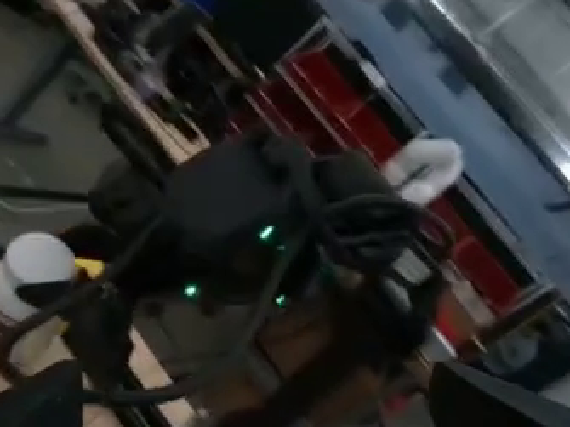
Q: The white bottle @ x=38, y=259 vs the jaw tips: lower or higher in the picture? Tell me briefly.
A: The white bottle @ x=38, y=259 is higher in the picture.
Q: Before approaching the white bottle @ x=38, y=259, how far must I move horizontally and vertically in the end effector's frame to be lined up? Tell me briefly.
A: You'd move 14.3 cm left and 6.2 cm down.
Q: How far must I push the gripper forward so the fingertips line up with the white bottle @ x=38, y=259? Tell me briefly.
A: Around 30.0 cm forward.
